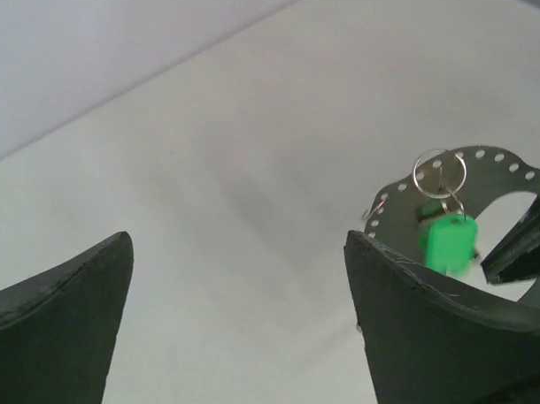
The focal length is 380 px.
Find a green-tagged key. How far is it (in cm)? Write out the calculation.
Pixel: (448, 238)
Opposite edges: (420, 241), (475, 245)
Apparent size = sqrt((475 - 420)^2 + (245 - 241)^2) = 55 px
Actual size: about 2.8 cm
Depth = focal length * actual size / apparent size = 380 * 2.8 / 55 = 19.3 cm
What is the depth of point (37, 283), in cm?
9.4
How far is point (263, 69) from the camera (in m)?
0.664
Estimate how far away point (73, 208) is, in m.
0.563
